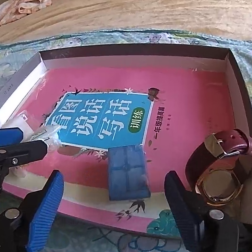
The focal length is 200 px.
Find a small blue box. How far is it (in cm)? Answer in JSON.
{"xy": [128, 173], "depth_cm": 14.5}
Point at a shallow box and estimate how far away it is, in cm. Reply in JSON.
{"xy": [239, 81], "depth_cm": 18.0}
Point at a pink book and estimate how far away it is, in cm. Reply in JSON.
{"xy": [193, 93], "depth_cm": 22.1}
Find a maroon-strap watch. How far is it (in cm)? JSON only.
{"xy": [221, 168], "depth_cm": 14.9}
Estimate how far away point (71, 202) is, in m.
0.163
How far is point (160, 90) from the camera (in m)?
0.236
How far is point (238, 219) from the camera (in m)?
0.120
